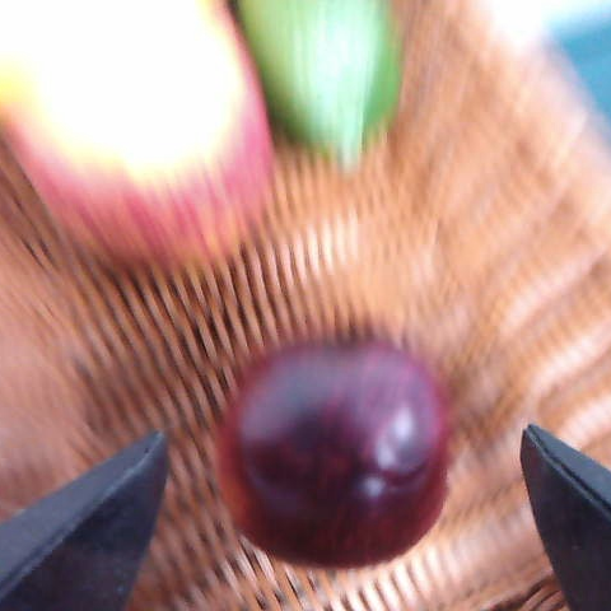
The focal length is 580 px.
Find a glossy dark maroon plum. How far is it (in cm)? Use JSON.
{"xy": [332, 439], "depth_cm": 13.0}
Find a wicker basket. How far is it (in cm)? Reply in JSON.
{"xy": [491, 242], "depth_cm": 19.1}
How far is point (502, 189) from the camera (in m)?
0.183
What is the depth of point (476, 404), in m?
0.197
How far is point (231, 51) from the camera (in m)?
0.166
